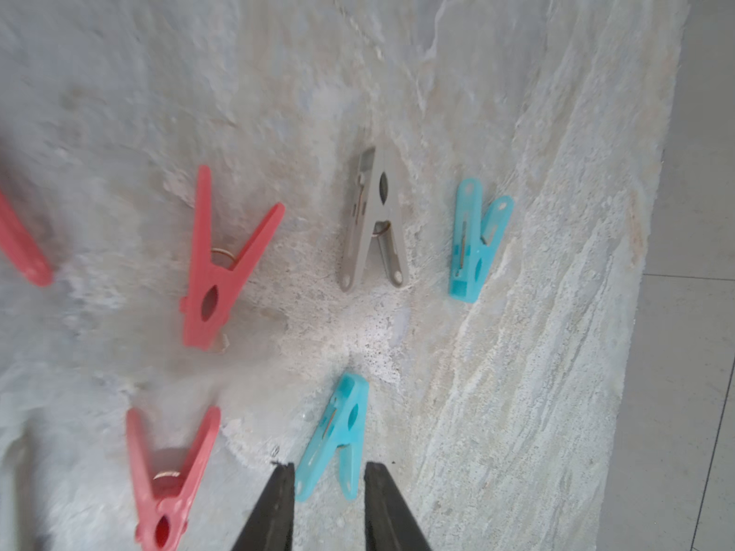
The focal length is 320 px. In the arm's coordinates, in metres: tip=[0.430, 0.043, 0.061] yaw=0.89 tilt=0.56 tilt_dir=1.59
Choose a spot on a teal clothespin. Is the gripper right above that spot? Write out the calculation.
Teal clothespin: pixel (340, 428)
Spot straight below the gripper: (285, 410)
Gap right in the image ≈ 0.021 m
Gap up in the image ≈ -0.007 m
Image right, in the arm's axes = (cos(yaw), sin(yaw)) = (cos(0.89), sin(0.89)) = (0.629, 0.777)
Image up, in the arm's axes = (-sin(yaw), cos(yaw)) = (-0.777, 0.629)
Move = gap right × image right + gap up × image up = 0.021 × (0.629, 0.777) + (-0.007) × (-0.777, 0.629) = (0.019, 0.012) m
New position = tip + move = (0.430, 0.043) + (0.019, 0.012) = (0.449, 0.055) m
Length of the move = √(0.019² + 0.012²) = 0.022 m
Lined up (within 0.02 m)? 0.022 ≥ 0.02, so no
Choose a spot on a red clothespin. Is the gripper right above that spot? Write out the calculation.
Red clothespin: pixel (218, 279)
Spot straight below the gripper: (285, 410)
Gap right in the image ≈ -0.027 m
Gap up in the image ≈ 0.054 m
Image right, in the arm's axes = (cos(yaw), sin(yaw)) = (cos(0.89), sin(0.89)) = (0.629, 0.777)
Image up, in the arm's axes = (-sin(yaw), cos(yaw)) = (-0.777, 0.629)
Move = gap right × image right + gap up × image up = -0.027 × (0.629, 0.777) + 0.054 × (-0.777, 0.629) = (-0.059, 0.013) m
New position = tip + move = (0.430, 0.043) + (-0.059, 0.013) = (0.371, 0.056) m
Length of the move = √((-0.059)² + 0.013²) = 0.060 m
Lined up (within 0.02 m)? 0.060 ≥ 0.02, so no
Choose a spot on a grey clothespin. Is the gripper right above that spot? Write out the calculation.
Grey clothespin: pixel (375, 218)
Spot straight below the gripper: (285, 410)
Gap right in the image ≈ 0.035 m
Gap up in the image ≈ 0.076 m
Image right, in the arm's axes = (cos(yaw), sin(yaw)) = (cos(0.89), sin(0.89)) = (0.629, 0.777)
Image up, in the arm's axes = (-sin(yaw), cos(yaw)) = (-0.777, 0.629)
Move = gap right × image right + gap up × image up = 0.035 × (0.629, 0.777) + 0.076 × (-0.777, 0.629) = (-0.037, 0.075) m
New position = tip + move = (0.430, 0.043) + (-0.037, 0.075) = (0.393, 0.118) m
Length of the move = √((-0.037)² + 0.075²) = 0.084 m
Lined up (within 0.02 m)? 0.084 ≥ 0.02, so no
